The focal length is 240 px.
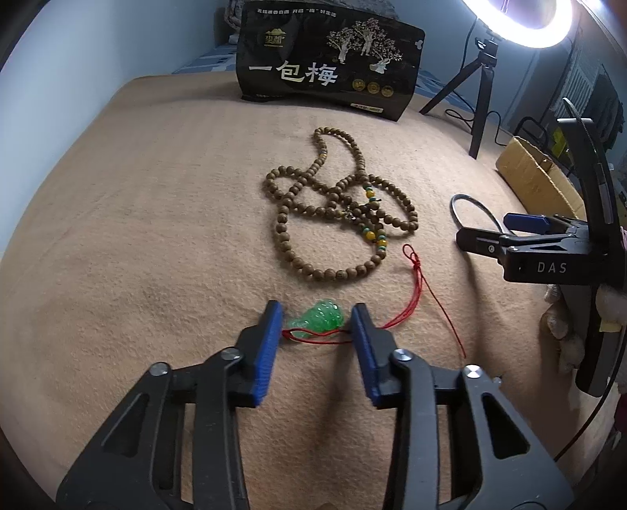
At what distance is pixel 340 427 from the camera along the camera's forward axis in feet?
0.296

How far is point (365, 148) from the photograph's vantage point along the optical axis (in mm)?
227

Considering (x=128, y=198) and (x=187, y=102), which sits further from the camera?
(x=187, y=102)

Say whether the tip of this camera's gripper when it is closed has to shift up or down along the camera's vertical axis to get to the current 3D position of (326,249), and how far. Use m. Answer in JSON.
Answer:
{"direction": "up", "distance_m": 0.034}

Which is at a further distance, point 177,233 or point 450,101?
point 450,101

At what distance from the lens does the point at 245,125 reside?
0.222 metres

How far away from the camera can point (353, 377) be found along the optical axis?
0.105m

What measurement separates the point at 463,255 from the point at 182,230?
202 mm

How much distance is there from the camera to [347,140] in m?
0.229

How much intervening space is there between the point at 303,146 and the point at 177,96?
0.783ft

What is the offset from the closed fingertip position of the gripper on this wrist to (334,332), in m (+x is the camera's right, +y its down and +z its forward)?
(0.010, 0.008, -0.013)

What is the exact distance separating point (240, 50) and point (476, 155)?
365 mm

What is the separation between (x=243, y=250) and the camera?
0.137 meters

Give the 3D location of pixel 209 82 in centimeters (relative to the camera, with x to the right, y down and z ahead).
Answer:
(-17.1, -27.1, 30.2)

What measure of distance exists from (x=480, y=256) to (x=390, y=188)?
0.096 metres

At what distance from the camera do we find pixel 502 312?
0.447 ft

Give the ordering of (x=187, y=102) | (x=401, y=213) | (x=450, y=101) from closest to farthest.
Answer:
(x=401, y=213) < (x=187, y=102) < (x=450, y=101)

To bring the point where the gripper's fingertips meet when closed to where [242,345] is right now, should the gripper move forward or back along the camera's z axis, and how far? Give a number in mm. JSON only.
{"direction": "back", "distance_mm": 46}

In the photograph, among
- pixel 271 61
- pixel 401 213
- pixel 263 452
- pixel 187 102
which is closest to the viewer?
pixel 263 452

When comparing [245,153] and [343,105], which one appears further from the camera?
[343,105]

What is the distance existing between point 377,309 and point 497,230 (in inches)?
6.64

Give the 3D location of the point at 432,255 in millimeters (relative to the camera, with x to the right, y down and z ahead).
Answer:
(84, 6, 157)

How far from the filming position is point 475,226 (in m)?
0.186

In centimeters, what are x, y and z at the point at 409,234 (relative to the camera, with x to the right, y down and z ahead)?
(6.9, -0.9, 16.5)

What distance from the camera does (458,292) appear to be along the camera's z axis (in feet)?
0.465

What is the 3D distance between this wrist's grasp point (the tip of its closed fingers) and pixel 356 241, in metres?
0.053

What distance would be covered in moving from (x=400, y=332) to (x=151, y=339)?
134 millimetres
